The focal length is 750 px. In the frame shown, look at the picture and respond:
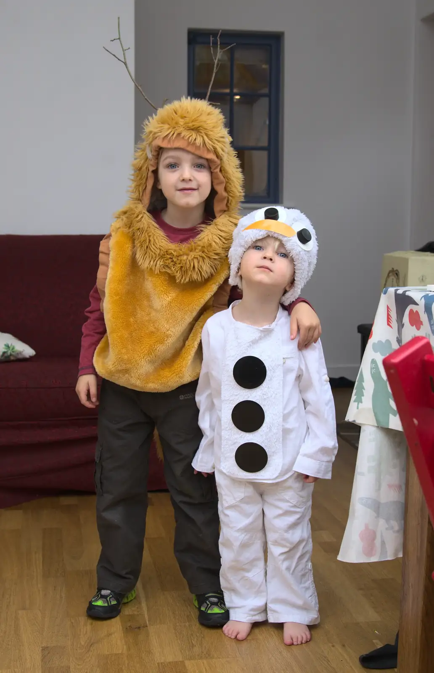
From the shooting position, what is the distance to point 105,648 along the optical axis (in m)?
1.59

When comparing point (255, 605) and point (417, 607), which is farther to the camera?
point (255, 605)

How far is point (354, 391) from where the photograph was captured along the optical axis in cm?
137

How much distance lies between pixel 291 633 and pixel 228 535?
250 millimetres

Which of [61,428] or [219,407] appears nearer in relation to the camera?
[219,407]

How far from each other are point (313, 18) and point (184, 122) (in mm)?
3196

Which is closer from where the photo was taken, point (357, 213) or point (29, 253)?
point (29, 253)

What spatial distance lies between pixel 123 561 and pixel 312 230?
2.90 feet

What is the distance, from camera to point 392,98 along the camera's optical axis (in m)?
4.54

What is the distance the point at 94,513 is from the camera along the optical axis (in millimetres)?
2438

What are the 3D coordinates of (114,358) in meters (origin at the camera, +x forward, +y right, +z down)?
(1.65, -0.22, 0.05)

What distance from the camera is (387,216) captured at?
4637 millimetres

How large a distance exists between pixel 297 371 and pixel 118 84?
6.64 feet

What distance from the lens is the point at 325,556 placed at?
210 cm

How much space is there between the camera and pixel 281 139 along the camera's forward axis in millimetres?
4539

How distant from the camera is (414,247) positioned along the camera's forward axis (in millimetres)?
4613

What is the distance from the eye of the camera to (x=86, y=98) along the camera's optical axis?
316 cm

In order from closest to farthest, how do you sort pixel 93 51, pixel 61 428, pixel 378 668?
pixel 378 668 < pixel 61 428 < pixel 93 51

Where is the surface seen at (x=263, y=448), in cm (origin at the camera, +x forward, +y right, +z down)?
(156, 10, 23)

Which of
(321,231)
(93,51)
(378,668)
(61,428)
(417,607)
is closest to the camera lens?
(417,607)

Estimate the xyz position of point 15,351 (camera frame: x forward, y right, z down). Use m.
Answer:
(2.70, -0.72, 0.05)

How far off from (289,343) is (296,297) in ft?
0.36

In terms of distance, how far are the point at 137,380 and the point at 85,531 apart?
0.84 meters
